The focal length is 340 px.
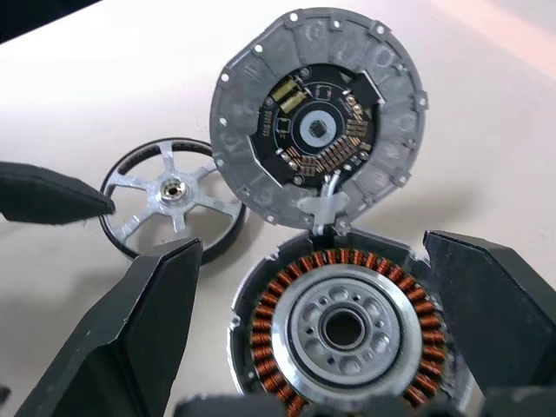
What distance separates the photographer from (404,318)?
0.138 metres

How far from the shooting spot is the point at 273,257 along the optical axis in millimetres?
162

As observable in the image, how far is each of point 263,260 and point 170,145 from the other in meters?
0.104

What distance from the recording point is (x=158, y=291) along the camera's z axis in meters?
0.072

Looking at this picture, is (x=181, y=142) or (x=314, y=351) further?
(x=181, y=142)

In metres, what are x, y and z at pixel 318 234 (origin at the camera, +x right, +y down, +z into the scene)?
(0.022, 0.013, 0.163)

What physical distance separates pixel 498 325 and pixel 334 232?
3.71 inches

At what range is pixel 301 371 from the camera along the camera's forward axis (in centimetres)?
13.2

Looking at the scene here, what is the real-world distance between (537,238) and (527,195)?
0.030 m

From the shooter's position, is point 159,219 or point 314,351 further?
point 159,219

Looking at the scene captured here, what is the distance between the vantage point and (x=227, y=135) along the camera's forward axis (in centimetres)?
14.4

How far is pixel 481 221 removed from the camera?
187mm

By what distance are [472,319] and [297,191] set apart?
9.1cm

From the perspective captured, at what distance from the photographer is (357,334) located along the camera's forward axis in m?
0.139

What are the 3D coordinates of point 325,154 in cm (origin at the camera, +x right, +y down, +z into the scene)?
(2.4, -2.4, 15.5)

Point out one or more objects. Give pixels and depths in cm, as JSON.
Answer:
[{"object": "housing", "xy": [343, 330], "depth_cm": 14.1}]

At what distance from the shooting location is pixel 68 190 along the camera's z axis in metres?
0.150
